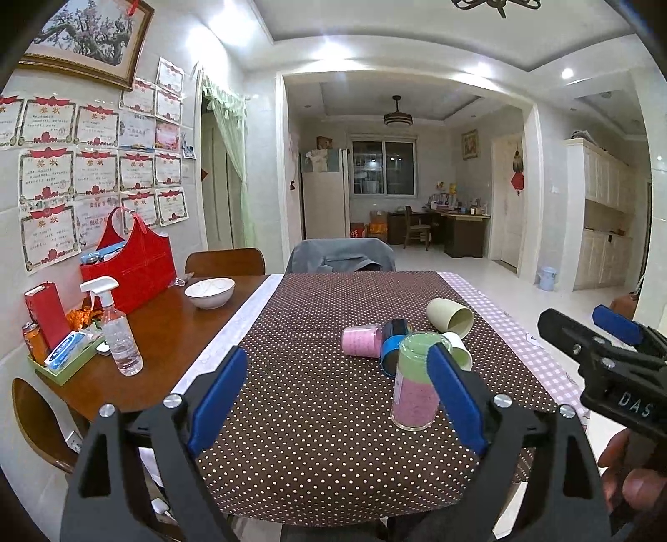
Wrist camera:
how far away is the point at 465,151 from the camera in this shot approx. 426.4 centimeters
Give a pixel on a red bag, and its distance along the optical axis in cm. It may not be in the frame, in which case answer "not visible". 134,263, 70.5 centimeters
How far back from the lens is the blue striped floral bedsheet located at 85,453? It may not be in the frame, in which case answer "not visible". not visible
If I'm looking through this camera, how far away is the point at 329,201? approx. 403.4 centimeters
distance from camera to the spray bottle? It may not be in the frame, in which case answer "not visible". approx. 37.8 centimeters
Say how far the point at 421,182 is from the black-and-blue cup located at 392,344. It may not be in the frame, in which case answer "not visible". approx. 541.1 centimeters
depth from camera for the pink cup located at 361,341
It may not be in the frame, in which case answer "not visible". approx. 46.1 centimeters
